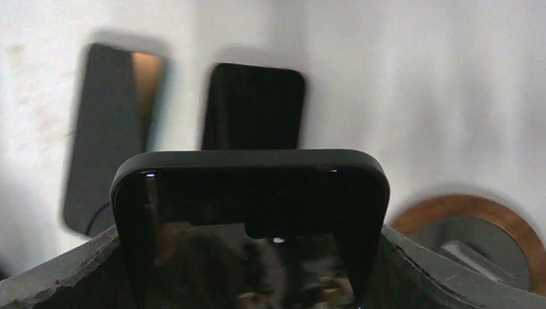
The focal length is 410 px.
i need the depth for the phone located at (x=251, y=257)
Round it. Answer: The phone located at (x=251, y=257) sits about 11 centimetres away.
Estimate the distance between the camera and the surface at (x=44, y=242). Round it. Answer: It's about 32 centimetres away.
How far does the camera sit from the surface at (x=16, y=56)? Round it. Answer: It's roughly 32 centimetres from the lens.
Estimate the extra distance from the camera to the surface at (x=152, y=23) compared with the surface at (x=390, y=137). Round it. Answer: My estimate is 4 centimetres.
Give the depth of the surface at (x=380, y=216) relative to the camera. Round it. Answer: It's about 11 centimetres away.
